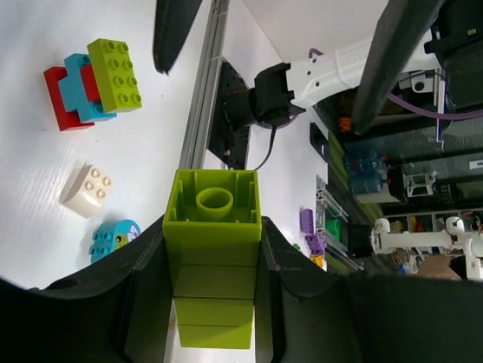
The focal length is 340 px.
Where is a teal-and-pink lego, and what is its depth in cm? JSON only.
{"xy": [114, 239], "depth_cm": 36.1}
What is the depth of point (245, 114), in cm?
58.9
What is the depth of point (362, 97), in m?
0.12
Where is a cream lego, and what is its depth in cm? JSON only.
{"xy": [88, 190], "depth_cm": 35.6}
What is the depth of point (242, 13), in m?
0.73
